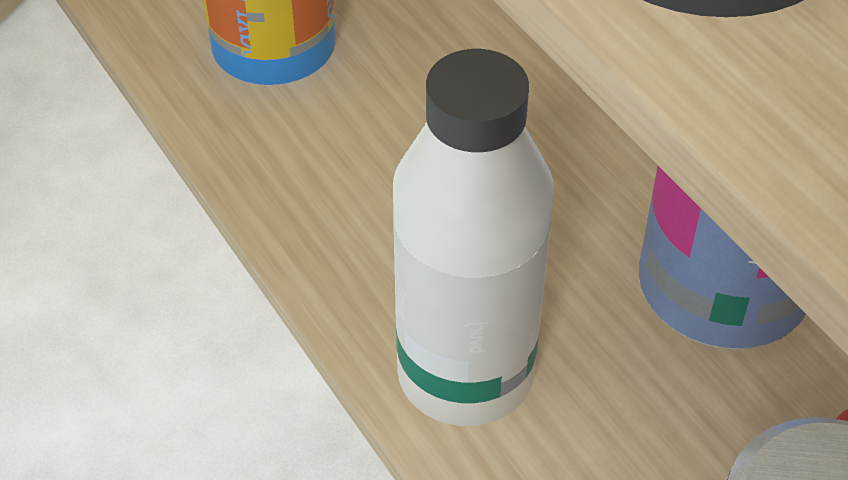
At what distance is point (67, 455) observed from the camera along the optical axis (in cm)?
51.7

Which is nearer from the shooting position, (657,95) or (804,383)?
(657,95)

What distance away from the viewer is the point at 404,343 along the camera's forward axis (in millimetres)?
495

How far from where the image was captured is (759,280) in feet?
1.63

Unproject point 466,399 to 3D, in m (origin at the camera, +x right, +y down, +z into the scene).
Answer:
(0.015, 0.056, 0.498)

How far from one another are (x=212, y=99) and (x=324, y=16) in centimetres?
6.0

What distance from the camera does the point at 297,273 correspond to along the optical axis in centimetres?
55.6

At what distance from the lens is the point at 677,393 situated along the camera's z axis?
0.52 meters

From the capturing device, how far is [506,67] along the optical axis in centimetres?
42.0

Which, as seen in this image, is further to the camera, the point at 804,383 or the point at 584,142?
the point at 584,142

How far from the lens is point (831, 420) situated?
359 millimetres

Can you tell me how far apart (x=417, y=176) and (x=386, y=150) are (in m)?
0.17

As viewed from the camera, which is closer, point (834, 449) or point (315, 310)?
point (834, 449)

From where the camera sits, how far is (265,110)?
612mm

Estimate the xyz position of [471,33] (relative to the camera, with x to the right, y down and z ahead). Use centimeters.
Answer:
(2.1, -9.3, 64.2)

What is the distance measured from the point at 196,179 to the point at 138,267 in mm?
44

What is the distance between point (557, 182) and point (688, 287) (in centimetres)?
9.4
